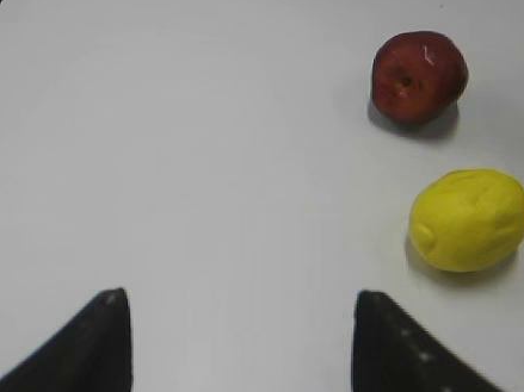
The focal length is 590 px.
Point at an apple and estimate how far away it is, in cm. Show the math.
Position in the image: (419, 79)
Edges: (419, 31), (419, 124)
Size in pixels = 124 - 31 = 93 px
Real size ~ 6.6 cm
Depth = focal length * real size / size in pixels = 590 * 6.6 / 93 = 41.9 cm
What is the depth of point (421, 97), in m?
0.415
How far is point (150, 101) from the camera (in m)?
0.470
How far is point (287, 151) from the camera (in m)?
0.437
